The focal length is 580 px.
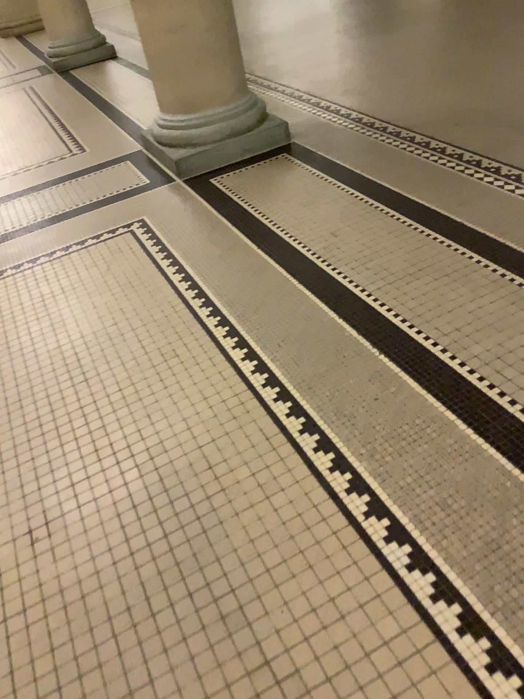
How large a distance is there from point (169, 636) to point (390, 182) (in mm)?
2261

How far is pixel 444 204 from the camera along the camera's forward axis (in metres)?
2.53

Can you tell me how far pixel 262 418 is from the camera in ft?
5.57

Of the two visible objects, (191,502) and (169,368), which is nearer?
(191,502)

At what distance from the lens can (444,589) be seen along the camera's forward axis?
120 centimetres

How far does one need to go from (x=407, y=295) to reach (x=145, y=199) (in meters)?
1.75

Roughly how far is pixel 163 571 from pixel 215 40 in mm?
2805

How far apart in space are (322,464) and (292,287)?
877 millimetres

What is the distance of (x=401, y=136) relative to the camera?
3283mm

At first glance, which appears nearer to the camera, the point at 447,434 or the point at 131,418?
the point at 447,434

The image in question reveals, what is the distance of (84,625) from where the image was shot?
4.23 ft

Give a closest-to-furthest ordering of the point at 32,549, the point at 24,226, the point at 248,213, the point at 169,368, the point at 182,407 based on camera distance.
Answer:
1. the point at 32,549
2. the point at 182,407
3. the point at 169,368
4. the point at 248,213
5. the point at 24,226

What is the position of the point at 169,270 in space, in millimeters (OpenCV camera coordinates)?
(-395, -309, 2492)

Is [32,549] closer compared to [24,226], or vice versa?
[32,549]

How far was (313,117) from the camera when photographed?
379 cm

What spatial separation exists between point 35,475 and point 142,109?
3870 mm

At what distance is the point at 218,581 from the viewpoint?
4.30ft

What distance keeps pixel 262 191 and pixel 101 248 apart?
863 mm

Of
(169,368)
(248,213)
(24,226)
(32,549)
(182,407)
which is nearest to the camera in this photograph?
(32,549)

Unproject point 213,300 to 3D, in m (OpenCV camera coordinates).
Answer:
(-0.19, -0.16, 2.23)

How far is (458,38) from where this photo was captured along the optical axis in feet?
14.9

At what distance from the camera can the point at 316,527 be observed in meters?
1.38

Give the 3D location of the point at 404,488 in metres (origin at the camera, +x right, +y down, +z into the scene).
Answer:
(0.35, 0.36, 1.41)
